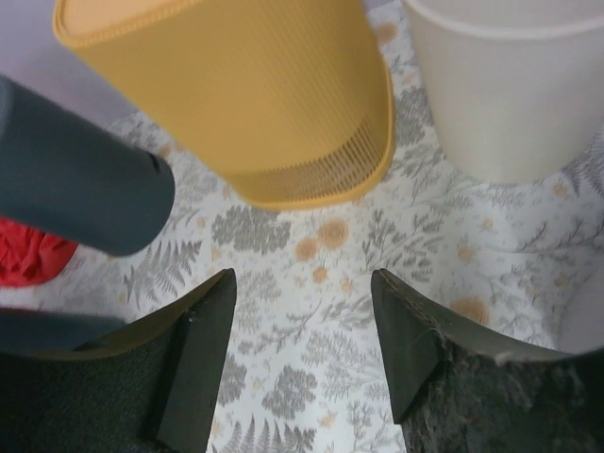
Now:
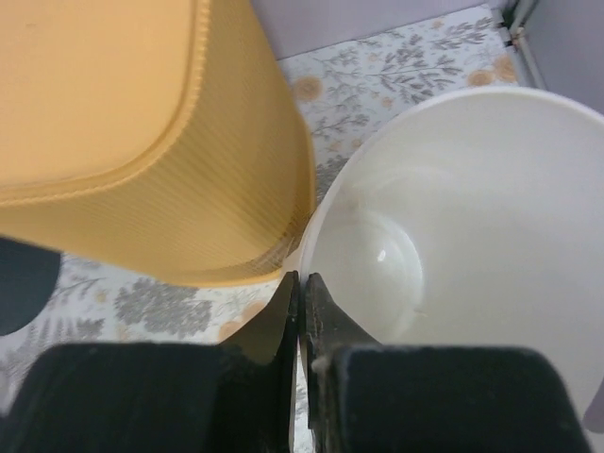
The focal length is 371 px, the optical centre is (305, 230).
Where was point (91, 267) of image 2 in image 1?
[194, 200]
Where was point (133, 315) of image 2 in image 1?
[225, 237]
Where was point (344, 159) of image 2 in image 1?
[417, 89]
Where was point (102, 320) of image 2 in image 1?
[201, 242]
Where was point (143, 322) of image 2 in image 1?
[233, 242]
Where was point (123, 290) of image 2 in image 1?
[218, 217]
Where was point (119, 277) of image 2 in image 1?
[215, 206]
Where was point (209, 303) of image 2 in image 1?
[289, 224]
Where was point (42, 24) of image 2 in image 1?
out of view
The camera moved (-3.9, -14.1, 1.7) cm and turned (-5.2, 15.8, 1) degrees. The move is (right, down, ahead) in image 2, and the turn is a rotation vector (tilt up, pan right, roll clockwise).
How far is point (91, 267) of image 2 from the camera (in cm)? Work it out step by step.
Same point in image 1: (194, 200)
Lens distortion: small
Corrected for the turn = (194, 200) rotated by (5.2, -15.8, -1) degrees = (66, 162)
Disparity in y = 162 - 267 = -105 px
Pixels from centre = 162 - 230 = -68 px
Depth = (focal length * move down - pixels from centre * move ahead) / disparity = (371 * (-14.1) - (-68) * 1.7) / (-105) = (-5231.1 - (-115.6)) / (-105) = -5115.5 / (-105) = 48.7 cm
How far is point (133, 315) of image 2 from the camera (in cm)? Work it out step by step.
Same point in image 1: (225, 237)
Lens distortion: small
Corrected for the turn = (225, 237) rotated by (5.2, -15.8, -1) degrees = (107, 205)
Disparity in y = 205 - 315 = -110 px
Pixels from centre = 205 - 230 = -25 px
Depth = (focal length * move down - pixels from centre * move ahead) / disparity = (371 * (-14.1) - (-25) * 1.7) / (-110) = (-5231.1 - (-42.5)) / (-110) = -5188.6 / (-110) = 47.2 cm
